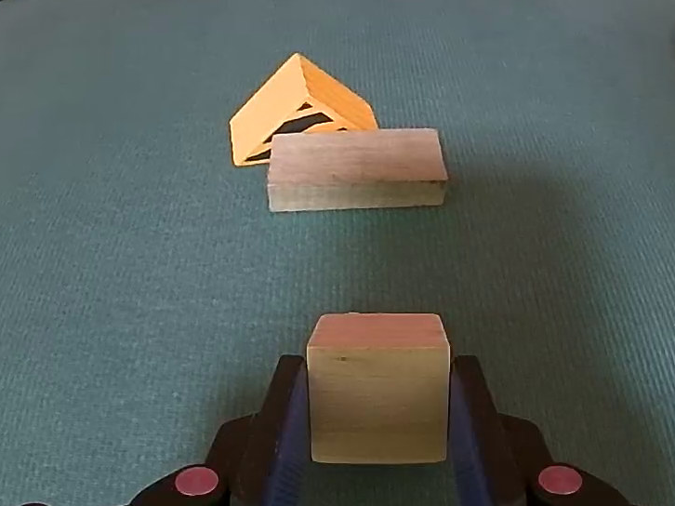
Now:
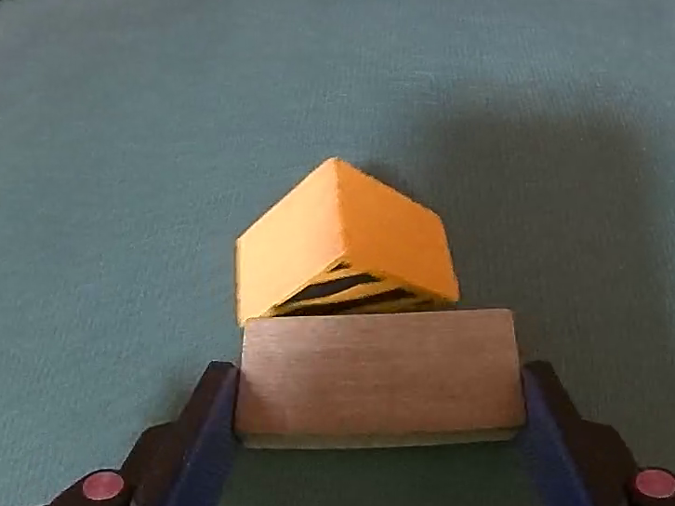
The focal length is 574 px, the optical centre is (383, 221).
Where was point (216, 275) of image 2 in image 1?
[215, 143]
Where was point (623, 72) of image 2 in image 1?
[507, 26]
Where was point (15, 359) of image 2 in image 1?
[61, 206]
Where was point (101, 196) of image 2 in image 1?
[124, 108]
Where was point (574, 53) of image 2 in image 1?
[470, 16]
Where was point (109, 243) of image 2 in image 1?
[133, 133]
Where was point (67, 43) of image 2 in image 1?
[79, 23]
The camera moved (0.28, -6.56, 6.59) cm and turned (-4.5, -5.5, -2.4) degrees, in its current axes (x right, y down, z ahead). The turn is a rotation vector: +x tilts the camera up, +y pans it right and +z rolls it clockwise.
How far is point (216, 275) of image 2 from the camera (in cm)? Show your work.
Same point in image 1: (215, 143)
Lens distortion: too large to triangulate
Estimated depth ≈ 15.5 cm
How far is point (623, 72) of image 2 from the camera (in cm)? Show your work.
Same point in image 1: (507, 26)
Lens distortion: too large to triangulate
Estimated depth ≈ 21.5 cm
